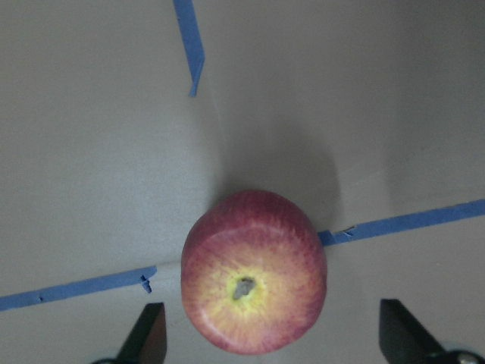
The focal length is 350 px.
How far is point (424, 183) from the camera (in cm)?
20.2
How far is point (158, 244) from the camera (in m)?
0.217
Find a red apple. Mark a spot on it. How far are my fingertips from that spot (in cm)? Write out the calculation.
Where the fingertips would meet: pixel (269, 309), depth ~ 16.0 cm
Red apple: pixel (255, 273), depth ~ 15.1 cm
Ahead = object depth - fingertip depth = 15.1 - 16.0 = -0.9 cm
Right of the fingertips ~ -0.7 cm
Down from the fingertips ~ -1.9 cm
Total distance = sqrt(ahead**2 + right**2 + down**2) = sqrt((-0.9)**2 + (-0.7)**2 + (-1.9)**2) = 2.2 cm
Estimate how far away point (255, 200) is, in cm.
17.4
